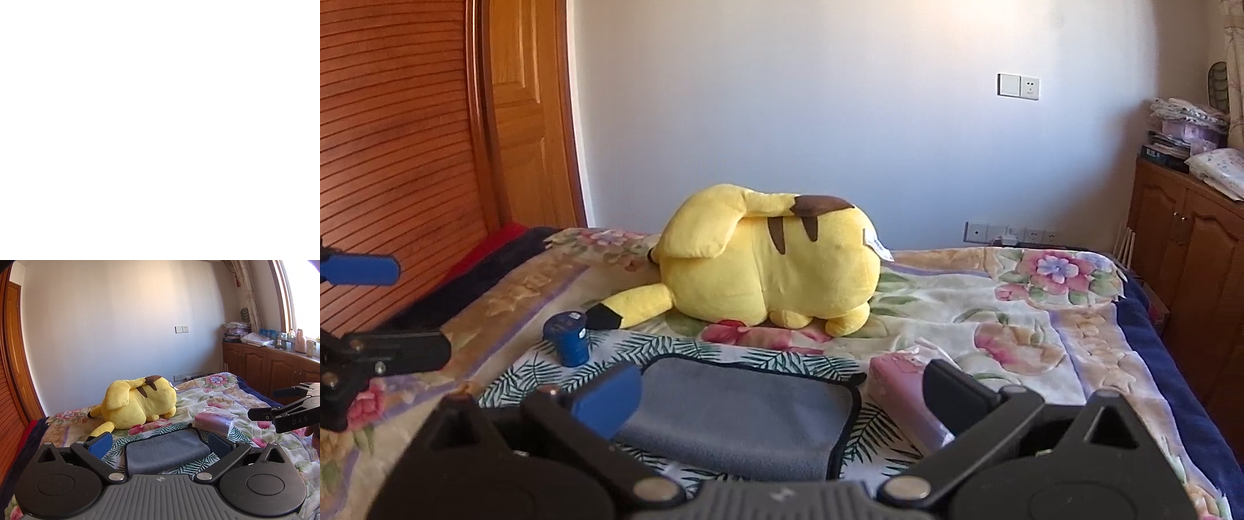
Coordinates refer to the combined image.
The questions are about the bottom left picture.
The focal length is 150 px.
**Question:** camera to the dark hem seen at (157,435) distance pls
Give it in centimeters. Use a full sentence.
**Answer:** From the viewpoint of this photo, the dark hem seen at (157,435) is 59.6 centimeters away.

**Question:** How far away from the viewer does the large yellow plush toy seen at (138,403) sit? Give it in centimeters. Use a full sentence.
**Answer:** The z-distance from the camera to the large yellow plush toy seen at (138,403) is 69.7 centimeters.

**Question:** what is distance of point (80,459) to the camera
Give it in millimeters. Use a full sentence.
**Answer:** The depth of point (80,459) is 74 millimeters.

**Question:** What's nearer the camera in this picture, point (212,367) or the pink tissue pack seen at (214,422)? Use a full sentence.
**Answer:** Checking point (212,367) against the pink tissue pack seen at (214,422), the one with less depth is the pink tissue pack seen at (214,422).

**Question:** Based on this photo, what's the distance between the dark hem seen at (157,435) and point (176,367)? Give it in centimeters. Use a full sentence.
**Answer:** Measured in 3D, the distance from the dark hem seen at (157,435) to point (176,367) is 132.2 centimeters.

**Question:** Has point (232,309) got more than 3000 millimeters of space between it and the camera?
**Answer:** Nope.

